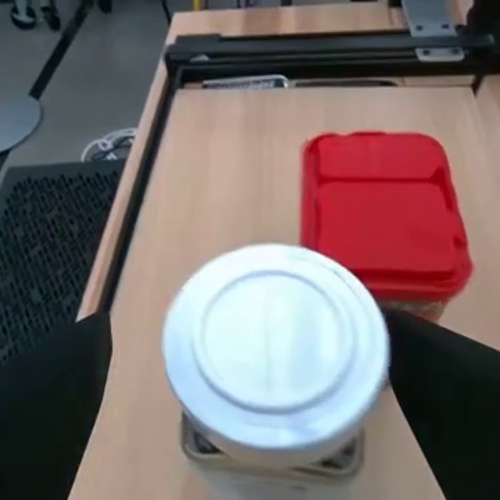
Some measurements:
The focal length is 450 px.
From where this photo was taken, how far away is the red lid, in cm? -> 13.4 cm.
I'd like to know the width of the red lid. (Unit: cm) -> 4.7 cm.
